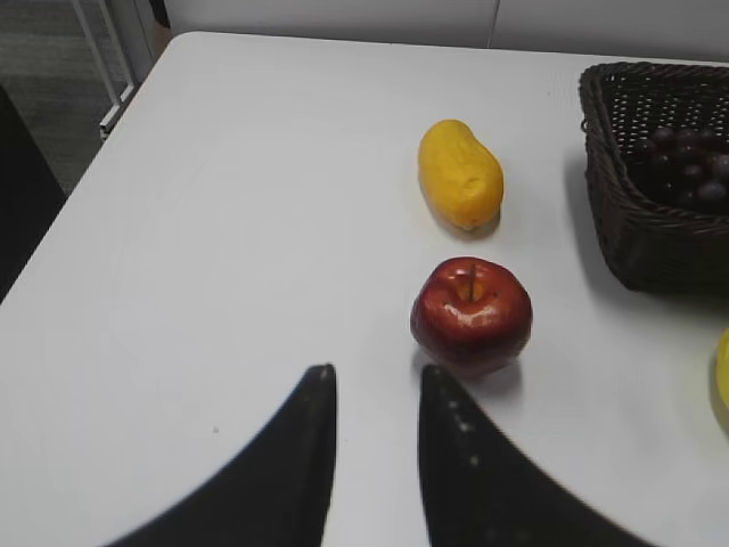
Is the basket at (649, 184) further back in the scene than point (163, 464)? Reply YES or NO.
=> YES
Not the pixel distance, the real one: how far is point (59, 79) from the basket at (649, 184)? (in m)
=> Roughly 1.96m.
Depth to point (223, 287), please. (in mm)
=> Its depth is about 412mm.
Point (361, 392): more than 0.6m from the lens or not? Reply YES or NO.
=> NO
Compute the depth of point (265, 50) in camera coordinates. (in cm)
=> I'd say 62cm.
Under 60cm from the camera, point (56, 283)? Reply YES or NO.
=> YES
